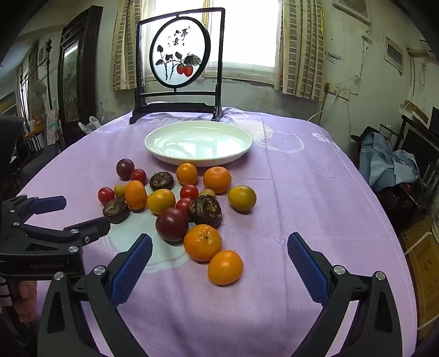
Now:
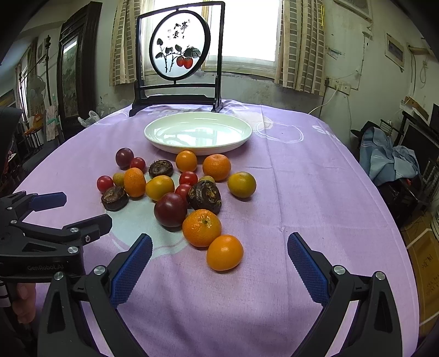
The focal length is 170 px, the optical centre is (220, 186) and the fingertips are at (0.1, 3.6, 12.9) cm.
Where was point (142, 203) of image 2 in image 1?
[144, 216]
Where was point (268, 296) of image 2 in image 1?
[267, 308]
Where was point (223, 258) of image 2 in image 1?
[224, 272]
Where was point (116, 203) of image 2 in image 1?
[117, 215]
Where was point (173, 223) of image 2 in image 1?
[174, 237]
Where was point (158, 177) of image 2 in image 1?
[159, 191]
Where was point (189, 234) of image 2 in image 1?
[190, 248]
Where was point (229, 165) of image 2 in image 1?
[230, 177]
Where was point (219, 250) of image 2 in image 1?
[220, 265]
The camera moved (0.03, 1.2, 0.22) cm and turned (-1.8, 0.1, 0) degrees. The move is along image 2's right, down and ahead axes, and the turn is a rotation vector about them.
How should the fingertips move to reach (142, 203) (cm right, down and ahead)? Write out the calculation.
Match in image 1: (144, 216)
Lens distortion: small
Without the rotation = (144, 216) rotated by (1.8, -0.1, 0) degrees = (144, 211)
Parallax in y = 211 - 203 = 8 px, too small to triangulate
Depth by eye ≈ 22.9 cm
Right of the camera ≈ -11.4 cm
Down from the camera ≈ 2.4 cm
From the fingertips = (right, down, depth) - fingertips = (-11.4, 2.4, 22.9) - (0.1, 3.6, 12.9) = (-11.5, -1.2, 10.0) cm
Is that point where the fingertips would close? no
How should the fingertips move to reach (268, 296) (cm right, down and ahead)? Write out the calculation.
Match in image 1: (267, 308)
Lens distortion: too large to triangulate
Depth by eye ≈ 13.9 cm
Right of the camera ≈ 4.8 cm
Down from the camera ≈ 11.0 cm
From the fingertips = (right, down, depth) - fingertips = (4.8, 11.0, 13.9) - (0.1, 3.6, 12.9) = (4.7, 7.4, 1.0) cm
Is that point where the fingertips would close? no
